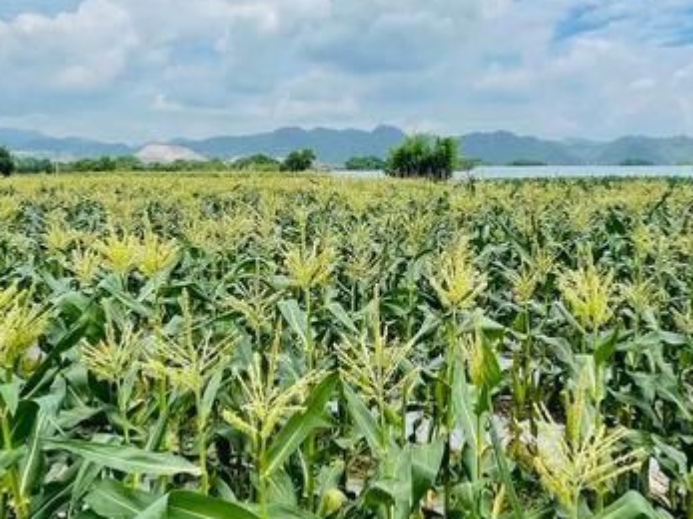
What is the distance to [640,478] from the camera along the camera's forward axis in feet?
10.0

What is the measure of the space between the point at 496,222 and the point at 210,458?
5.98m

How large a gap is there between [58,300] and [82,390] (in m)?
0.52

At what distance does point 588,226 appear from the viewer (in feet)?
21.5

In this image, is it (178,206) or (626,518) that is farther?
(178,206)

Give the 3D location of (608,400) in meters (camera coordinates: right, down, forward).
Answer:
(1.54, 0.82, 3.88)

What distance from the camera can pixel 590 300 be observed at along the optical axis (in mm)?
2550

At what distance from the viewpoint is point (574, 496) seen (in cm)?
148

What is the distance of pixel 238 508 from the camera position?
1.72 metres

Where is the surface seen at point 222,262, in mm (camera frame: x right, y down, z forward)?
(-1105, 13, 6299)

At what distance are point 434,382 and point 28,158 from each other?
66.4 meters

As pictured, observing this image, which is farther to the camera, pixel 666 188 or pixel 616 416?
pixel 666 188

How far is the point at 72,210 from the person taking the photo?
12228 mm

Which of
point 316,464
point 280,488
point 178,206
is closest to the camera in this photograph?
point 280,488

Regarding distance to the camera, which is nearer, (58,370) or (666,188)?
(58,370)

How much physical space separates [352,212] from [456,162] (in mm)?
44030

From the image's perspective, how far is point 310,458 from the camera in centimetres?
303

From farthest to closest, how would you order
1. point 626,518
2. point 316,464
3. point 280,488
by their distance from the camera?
1. point 316,464
2. point 280,488
3. point 626,518

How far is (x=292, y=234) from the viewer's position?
8.44 meters

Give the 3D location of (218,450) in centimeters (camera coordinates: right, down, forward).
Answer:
(-57, 87, 325)

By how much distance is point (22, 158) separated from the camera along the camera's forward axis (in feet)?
208

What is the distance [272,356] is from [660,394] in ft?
7.70

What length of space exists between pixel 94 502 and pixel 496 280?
530 cm
